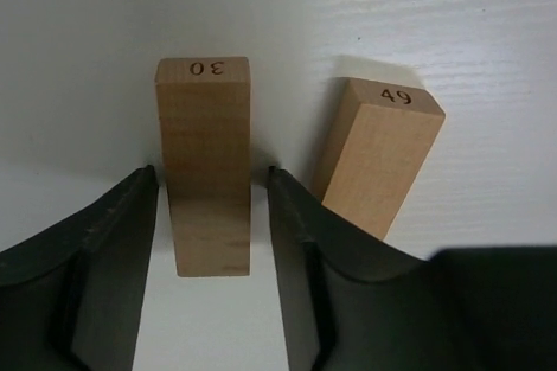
Prompt: Report fingertip-to-numbered plank seen at (385, 127) range. Report lengths in m.
Response: 0.057 m.

